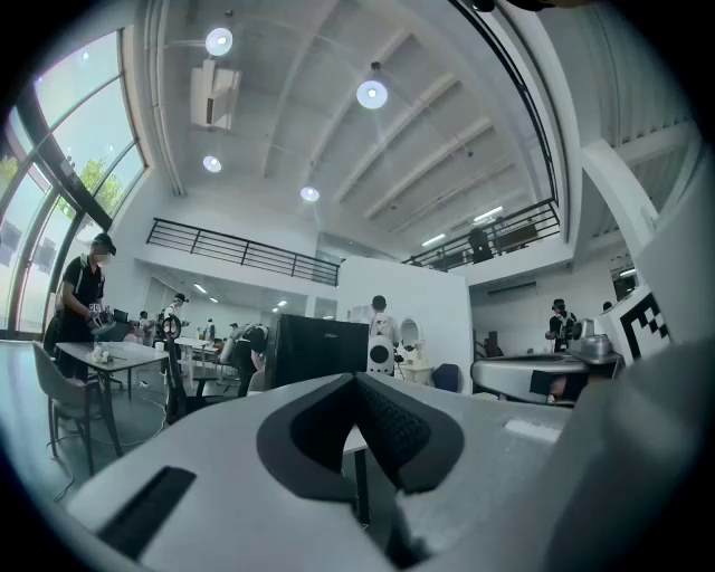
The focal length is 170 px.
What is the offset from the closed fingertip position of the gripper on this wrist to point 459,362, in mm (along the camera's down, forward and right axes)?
(996, 1926, 1430)

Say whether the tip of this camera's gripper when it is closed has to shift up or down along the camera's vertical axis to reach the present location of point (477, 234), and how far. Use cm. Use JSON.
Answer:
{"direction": "up", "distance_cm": 145.0}

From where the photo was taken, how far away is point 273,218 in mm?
5051

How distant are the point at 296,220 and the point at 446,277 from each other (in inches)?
201.70

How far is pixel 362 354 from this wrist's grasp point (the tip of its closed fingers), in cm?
70.4

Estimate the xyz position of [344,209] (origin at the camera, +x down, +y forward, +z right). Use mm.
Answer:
(-3254, 6629, -505)

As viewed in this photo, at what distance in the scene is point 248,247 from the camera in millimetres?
4437

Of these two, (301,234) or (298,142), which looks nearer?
(298,142)

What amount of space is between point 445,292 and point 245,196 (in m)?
6.342

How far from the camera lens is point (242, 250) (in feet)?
14.425

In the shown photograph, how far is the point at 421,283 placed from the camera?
9.460 feet

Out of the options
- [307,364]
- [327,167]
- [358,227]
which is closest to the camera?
[307,364]

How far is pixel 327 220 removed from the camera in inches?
242.79

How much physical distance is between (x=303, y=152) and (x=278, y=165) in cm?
103.8

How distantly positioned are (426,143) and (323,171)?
134.69 inches

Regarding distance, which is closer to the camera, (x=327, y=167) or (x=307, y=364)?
(x=307, y=364)

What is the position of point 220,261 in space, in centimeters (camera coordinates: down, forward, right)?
(-71.0, 390.0, -375.6)

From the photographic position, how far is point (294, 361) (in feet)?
1.936

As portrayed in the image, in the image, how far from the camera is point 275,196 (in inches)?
203.52

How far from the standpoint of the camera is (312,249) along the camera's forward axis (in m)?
5.669

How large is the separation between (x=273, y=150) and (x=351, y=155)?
2.471 metres

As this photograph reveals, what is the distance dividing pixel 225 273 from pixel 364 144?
548.2 cm

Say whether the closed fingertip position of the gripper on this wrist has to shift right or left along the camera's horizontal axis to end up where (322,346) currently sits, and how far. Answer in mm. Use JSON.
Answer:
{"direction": "left", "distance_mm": 149}

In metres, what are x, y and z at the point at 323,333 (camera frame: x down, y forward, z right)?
(0.190, 0.677, -0.138)

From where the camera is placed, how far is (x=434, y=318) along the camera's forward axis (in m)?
2.529

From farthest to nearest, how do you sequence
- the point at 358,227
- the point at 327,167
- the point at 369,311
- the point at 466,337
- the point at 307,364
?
1. the point at 358,227
2. the point at 327,167
3. the point at 369,311
4. the point at 466,337
5. the point at 307,364

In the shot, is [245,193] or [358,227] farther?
[358,227]
